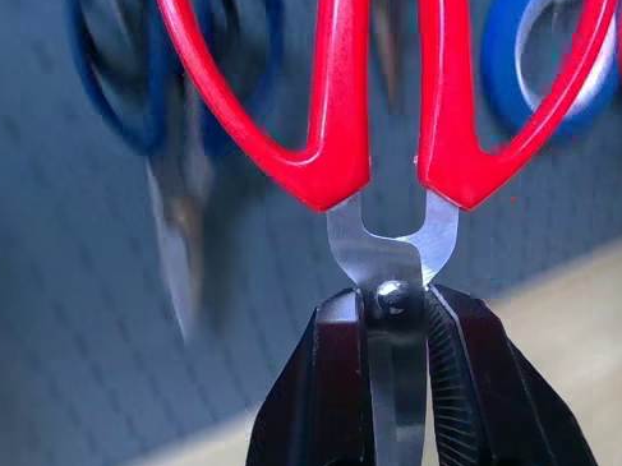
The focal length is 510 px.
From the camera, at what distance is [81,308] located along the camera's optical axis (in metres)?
0.29

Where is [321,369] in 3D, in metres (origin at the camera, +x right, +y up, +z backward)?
(0.001, -0.019, -0.070)

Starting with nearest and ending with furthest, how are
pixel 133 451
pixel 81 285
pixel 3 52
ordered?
pixel 3 52
pixel 81 285
pixel 133 451

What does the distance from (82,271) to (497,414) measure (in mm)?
264

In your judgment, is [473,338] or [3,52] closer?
[473,338]

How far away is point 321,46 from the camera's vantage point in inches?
3.53

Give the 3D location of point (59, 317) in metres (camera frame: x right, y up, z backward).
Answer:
(-0.142, -0.048, -0.290)

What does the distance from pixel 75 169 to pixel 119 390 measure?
15.3 centimetres

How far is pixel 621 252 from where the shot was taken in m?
0.41

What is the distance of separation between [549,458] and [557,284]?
0.38m

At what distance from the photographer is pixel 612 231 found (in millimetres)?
424

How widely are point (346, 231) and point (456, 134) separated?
0.03m

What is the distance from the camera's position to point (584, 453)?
0.06 m

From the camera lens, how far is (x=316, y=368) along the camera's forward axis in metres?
0.07

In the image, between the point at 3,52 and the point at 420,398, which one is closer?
the point at 420,398

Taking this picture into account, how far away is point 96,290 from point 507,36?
10.85 inches

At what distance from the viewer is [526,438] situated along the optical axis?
60 millimetres

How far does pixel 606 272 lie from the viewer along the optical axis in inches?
15.57

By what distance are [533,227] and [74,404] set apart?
14.14 inches

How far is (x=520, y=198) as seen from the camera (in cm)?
38.0

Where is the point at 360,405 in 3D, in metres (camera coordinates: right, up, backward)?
(0.006, -0.023, -0.064)

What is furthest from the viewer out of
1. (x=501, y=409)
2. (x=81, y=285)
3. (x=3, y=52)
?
(x=81, y=285)

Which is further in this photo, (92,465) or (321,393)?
(92,465)
